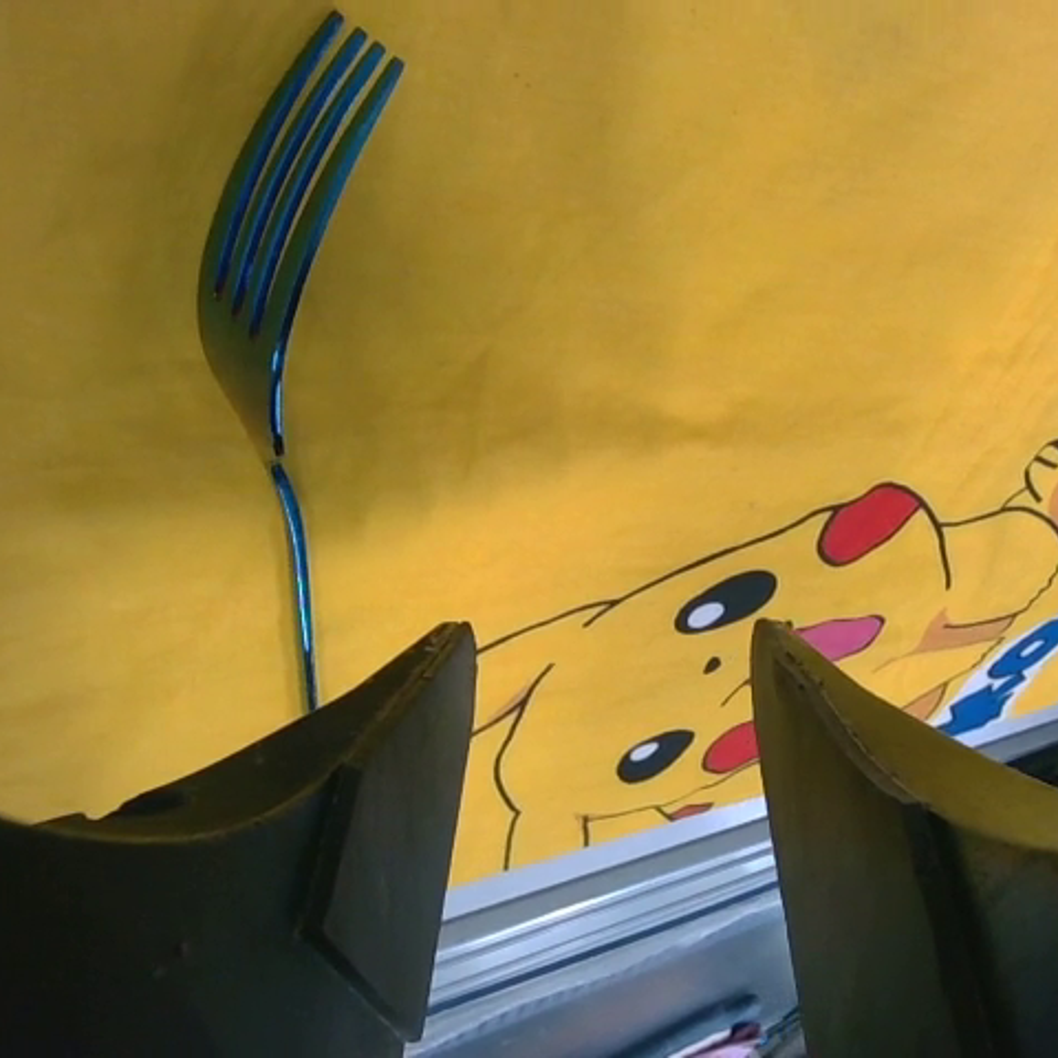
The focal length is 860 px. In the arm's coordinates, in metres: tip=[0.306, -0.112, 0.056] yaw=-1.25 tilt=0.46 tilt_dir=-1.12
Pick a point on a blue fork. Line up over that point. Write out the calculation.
Blue fork: pixel (307, 142)
Going straight down, the gripper lands at: (524, 496)
Gap right in the picture ≈ -0.025 m
Gap up in the picture ≈ 0.080 m
Picture right, in the arm's axes = (cos(yaw), sin(yaw)) = (cos(-1.25), sin(-1.25)) = (0.315, -0.949)
Picture up, in the arm's axes = (-sin(yaw), cos(yaw)) = (0.949, 0.315)
Move = gap right * picture right + gap up * picture up = -0.025 * (0.315, -0.949) + 0.080 * (0.949, 0.315) = (0.068, 0.049) m
Goal = tip + move = (0.306, -0.112) + (0.068, 0.049) = (0.374, -0.063) m
Length of the move = sqrt(0.068^2 + 0.049^2) = 0.084 m
Lined up before moving (within 0.02 m)? 0.084 >= 0.02, so no
